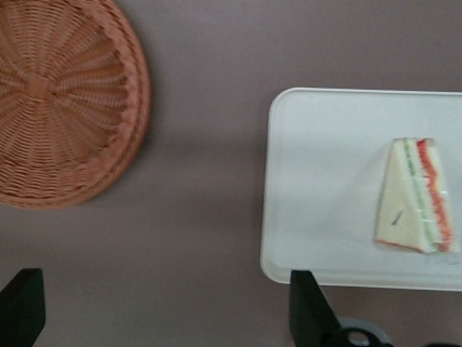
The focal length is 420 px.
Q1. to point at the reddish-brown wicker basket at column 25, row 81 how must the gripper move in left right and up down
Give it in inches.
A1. Left: 8.2 inches, up: 2.5 inches.

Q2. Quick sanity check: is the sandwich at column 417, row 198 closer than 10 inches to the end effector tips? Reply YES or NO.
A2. NO.

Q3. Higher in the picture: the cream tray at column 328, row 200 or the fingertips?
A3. The cream tray at column 328, row 200.

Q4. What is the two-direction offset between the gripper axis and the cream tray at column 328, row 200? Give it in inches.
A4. Right: 7.2 inches, down: 3.6 inches.

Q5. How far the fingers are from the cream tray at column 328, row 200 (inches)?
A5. 16.9 inches.

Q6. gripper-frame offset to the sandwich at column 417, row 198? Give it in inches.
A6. Right: 10.4 inches, down: 2.7 inches, forward: 12.2 inches.

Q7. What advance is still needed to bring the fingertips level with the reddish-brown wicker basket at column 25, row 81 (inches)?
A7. 15.1 inches.

